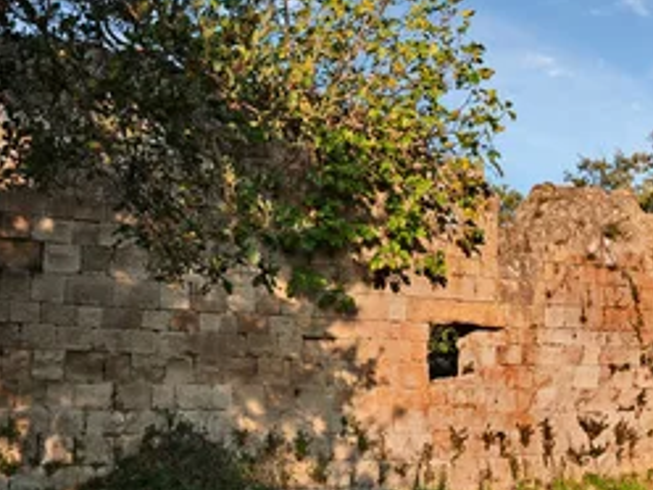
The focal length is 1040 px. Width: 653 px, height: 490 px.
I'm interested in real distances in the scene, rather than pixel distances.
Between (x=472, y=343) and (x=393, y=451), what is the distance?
191cm

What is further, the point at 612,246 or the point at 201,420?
the point at 612,246

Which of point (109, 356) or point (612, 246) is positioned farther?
point (612, 246)

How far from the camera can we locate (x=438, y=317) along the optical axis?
1356 cm

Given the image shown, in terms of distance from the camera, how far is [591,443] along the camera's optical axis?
14.4 meters

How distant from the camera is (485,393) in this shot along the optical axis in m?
13.8

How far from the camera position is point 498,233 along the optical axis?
1419cm

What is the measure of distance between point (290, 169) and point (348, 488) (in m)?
3.97

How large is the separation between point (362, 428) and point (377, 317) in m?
1.39

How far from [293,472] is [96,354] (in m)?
2.69

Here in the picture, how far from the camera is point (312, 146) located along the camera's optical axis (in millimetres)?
12775

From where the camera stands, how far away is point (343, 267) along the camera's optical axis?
13.1 m

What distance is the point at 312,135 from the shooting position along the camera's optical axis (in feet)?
34.9

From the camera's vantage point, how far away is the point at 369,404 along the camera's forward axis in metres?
13.0

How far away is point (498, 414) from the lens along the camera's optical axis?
1380cm

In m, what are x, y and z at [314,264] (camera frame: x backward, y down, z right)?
(-12.92, 0.25, -0.13)

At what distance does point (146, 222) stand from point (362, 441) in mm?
6183

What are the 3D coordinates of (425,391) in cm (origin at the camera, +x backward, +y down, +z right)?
(-1334, 189, 128)

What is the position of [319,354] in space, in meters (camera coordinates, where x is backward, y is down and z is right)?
(-12.80, 1.34, -0.07)

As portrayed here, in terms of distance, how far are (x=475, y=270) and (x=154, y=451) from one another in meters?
4.86

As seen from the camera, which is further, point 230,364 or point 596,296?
point 596,296
